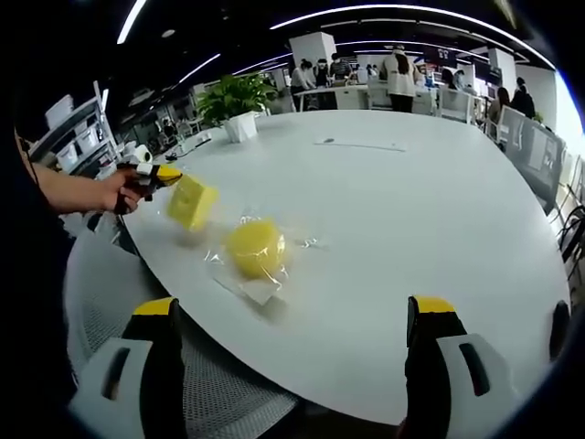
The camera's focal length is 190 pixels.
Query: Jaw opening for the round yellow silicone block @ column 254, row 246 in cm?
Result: I'd estimate 7.2 cm.
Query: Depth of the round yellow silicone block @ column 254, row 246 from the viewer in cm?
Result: Roughly 24.0 cm from the viewpoint.
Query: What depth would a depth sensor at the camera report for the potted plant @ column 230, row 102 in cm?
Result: That's 66.1 cm.
